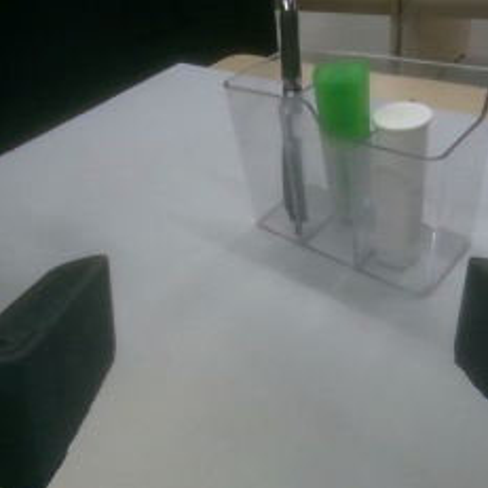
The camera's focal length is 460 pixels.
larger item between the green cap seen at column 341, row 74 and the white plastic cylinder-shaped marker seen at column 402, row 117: The white plastic cylinder-shaped marker.
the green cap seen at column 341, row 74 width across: 2.3 cm.
